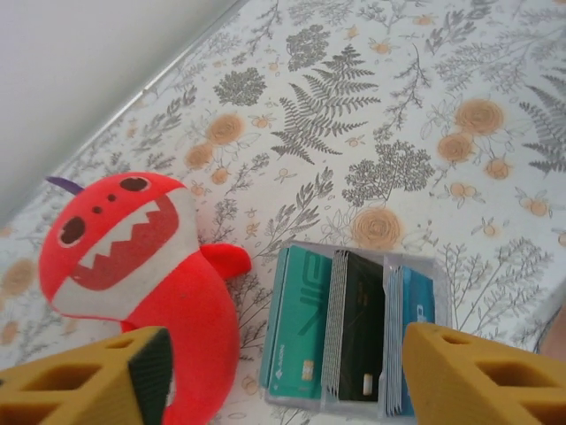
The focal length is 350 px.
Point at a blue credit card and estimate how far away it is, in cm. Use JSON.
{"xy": [417, 285], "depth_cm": 23.6}
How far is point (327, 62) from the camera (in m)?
0.388
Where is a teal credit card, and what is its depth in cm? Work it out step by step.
Pixel: (302, 320)
Opposite edges: (294, 397), (306, 249)
Size in pixels = √((306 - 294)² + (397 - 249)²) = 148 px
Actual size ≈ 9.1 cm
Distance = focal length · actual size / size in pixels = 350 · 9.1 / 148 = 21.5 cm
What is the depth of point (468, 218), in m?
0.286
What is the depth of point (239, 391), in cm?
26.9
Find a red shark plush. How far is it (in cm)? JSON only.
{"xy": [122, 258], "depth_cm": 23.9}
